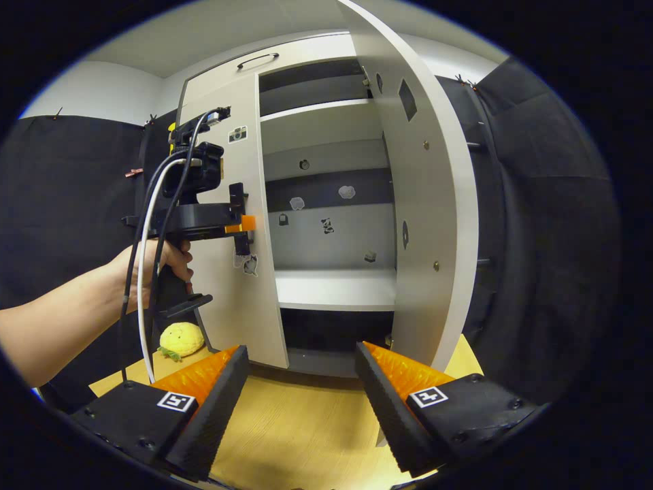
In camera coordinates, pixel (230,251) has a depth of 38.3 centimeters.
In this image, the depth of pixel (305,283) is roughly 56.6 centimeters.
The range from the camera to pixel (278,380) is 50.0 centimeters.
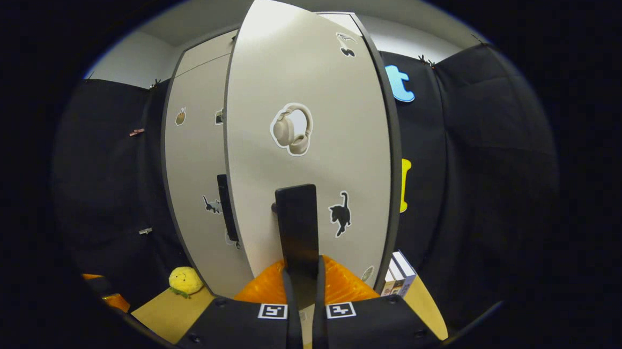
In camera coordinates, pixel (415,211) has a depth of 53.6 centimeters.
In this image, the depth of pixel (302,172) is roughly 12.5 centimeters.
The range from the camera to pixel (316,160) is 12.9 centimeters.
